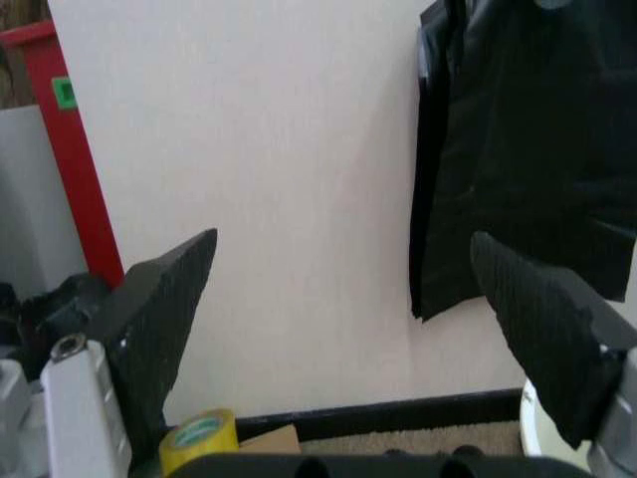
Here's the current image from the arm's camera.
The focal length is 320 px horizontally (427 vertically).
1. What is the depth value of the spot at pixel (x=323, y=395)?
It's about 23 inches away.
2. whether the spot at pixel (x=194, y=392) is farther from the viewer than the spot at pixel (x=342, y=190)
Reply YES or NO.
YES
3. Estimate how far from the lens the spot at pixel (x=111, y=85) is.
Looks like 17 inches.
